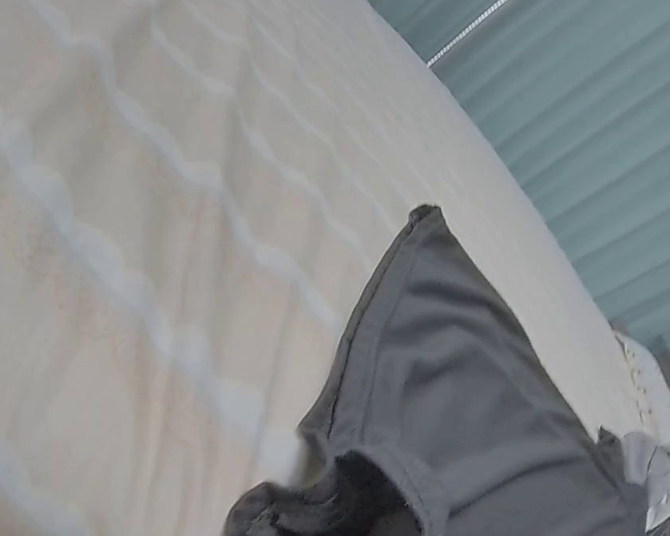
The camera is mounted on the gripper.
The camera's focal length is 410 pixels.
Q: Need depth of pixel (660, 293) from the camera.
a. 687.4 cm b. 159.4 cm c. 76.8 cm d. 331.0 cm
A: b
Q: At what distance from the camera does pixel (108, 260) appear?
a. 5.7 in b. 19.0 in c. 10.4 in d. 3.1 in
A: a
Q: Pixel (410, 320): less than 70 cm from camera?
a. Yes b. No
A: a
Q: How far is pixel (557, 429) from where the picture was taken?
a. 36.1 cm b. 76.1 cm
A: a
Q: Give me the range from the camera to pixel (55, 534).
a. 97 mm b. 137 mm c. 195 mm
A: a
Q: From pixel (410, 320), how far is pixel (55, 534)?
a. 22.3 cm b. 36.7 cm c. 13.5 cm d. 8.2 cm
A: a
